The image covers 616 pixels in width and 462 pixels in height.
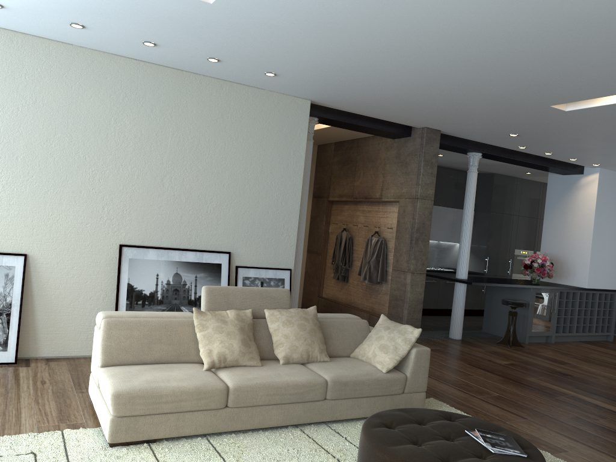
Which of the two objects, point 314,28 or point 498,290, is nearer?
point 314,28

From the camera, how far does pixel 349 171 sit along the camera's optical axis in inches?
343

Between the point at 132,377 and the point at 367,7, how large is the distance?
292cm

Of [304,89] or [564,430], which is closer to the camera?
[564,430]

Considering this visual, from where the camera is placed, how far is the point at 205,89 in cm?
569

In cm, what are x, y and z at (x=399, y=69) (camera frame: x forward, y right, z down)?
(480, 82, -145)

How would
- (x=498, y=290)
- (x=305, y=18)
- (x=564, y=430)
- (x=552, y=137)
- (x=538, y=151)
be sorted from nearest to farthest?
(x=305, y=18) < (x=564, y=430) < (x=552, y=137) < (x=538, y=151) < (x=498, y=290)

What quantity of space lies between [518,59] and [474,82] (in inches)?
28.1

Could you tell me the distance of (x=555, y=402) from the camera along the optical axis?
17.5 ft

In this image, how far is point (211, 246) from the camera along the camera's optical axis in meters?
5.82

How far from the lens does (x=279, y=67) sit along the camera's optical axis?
5.13 metres

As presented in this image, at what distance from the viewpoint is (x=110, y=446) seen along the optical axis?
331 centimetres

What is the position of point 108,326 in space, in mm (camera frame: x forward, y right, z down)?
(3846, -1438, 692)

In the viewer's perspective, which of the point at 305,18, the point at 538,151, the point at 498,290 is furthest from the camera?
the point at 498,290

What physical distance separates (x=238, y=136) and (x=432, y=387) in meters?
3.37

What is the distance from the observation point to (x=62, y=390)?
4286 millimetres

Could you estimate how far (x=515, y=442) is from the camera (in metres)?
3.13

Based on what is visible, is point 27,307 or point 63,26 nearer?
point 63,26

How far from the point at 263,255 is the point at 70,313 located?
209 cm

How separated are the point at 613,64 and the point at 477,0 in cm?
157

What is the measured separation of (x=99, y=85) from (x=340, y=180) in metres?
4.60

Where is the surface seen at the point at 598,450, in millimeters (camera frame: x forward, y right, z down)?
(4149, 2257, 1710)

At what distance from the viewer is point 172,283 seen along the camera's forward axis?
5.56 metres
